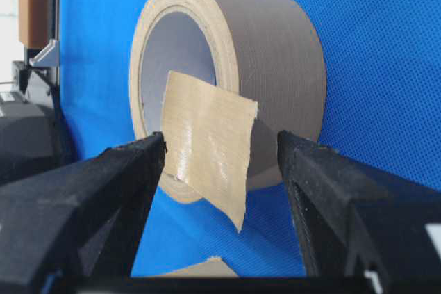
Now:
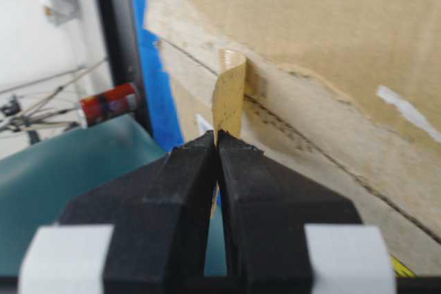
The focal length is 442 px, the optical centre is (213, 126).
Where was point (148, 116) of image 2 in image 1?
out of view
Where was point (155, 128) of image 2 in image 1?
out of view
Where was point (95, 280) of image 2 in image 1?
moved
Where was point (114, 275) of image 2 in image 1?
on the gripper
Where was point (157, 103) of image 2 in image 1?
out of view
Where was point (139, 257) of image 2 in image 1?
on the gripper
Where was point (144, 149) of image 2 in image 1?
out of view
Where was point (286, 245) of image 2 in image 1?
on the gripper
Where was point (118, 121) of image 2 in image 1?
out of view
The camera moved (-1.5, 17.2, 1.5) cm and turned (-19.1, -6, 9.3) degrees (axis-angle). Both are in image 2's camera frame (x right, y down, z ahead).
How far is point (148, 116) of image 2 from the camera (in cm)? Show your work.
Match in image 1: out of view, so can't triangulate
Estimated depth ≈ 78.6 cm
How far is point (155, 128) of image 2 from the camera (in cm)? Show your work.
Match in image 1: out of view, so can't triangulate
Estimated depth ≈ 76.1 cm
